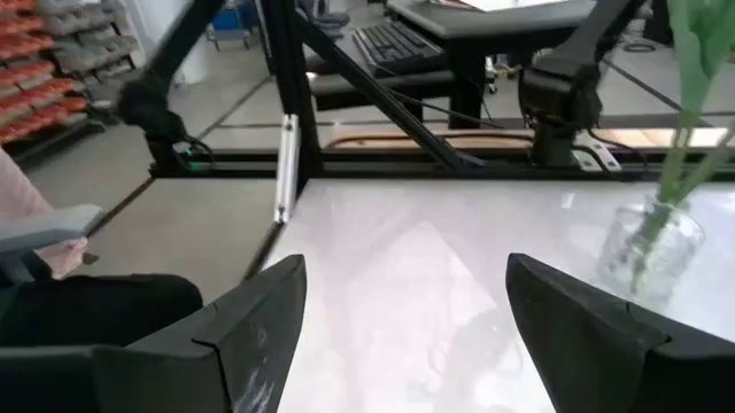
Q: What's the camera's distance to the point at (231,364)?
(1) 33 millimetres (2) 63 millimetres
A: 2
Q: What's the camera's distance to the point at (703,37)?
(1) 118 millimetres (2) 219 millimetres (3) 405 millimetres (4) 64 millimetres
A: 2
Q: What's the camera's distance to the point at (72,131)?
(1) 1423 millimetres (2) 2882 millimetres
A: 2
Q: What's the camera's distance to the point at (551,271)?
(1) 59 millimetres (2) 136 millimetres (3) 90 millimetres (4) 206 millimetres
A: 3
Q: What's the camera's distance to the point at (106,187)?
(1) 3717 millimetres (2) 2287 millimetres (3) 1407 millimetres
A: 2
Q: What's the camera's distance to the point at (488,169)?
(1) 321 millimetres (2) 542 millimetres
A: 2
